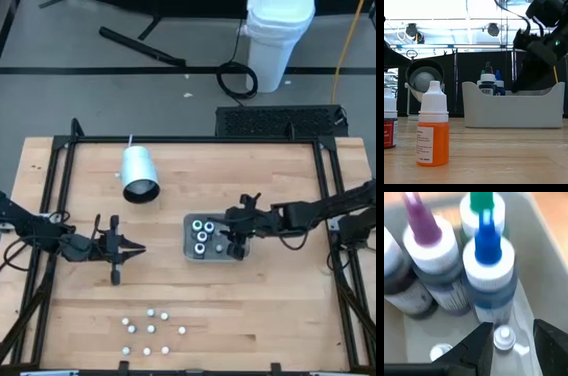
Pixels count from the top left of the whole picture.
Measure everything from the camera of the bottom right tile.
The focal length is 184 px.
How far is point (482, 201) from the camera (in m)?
0.099
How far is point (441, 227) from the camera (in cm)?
9.9
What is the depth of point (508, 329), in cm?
13.1
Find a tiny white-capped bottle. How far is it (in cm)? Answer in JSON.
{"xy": [503, 337], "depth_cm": 12.9}
